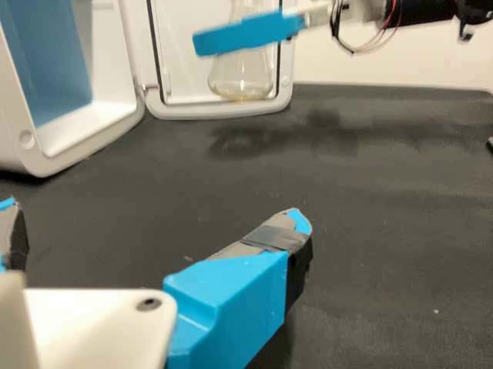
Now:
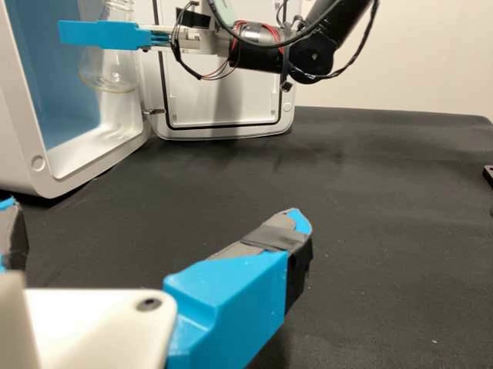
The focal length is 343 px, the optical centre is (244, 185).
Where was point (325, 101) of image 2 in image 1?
[325, 77]
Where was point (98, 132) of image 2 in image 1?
[91, 109]
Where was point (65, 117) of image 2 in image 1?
[56, 95]
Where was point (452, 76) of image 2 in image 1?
[456, 48]
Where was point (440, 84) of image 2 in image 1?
[443, 56]
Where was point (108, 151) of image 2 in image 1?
[101, 129]
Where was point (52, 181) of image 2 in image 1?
[43, 158]
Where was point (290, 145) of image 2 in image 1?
[289, 122]
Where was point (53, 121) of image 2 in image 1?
[44, 100]
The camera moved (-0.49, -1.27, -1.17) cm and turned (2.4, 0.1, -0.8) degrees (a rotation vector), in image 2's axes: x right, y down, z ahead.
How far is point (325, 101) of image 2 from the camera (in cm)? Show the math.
Match in image 1: (325, 77)
Lens distortion: small
With the camera's turn undone = (325, 77) rotated by (-2.4, -0.1, 0.8) degrees = (325, 94)
Disparity in y = 94 − 101 = -7 px, too small to triangulate
Estimated depth ≈ 80.4 cm
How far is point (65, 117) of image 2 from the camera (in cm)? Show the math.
Match in image 1: (56, 95)
Lens distortion: small
With the camera's turn undone = (56, 95) rotated by (-2.4, -0.1, 0.8) degrees = (58, 108)
Disparity in y = 108 − 117 = -9 px, too small to triangulate
Estimated depth ≈ 62.1 cm
